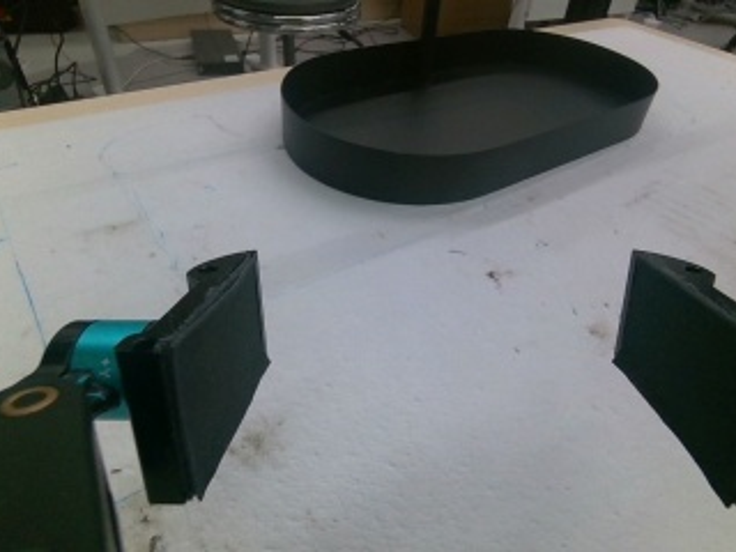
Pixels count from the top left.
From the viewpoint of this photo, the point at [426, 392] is seven inches away.
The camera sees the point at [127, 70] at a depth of seventy-eight inches.
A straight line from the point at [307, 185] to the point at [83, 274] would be five inches long.
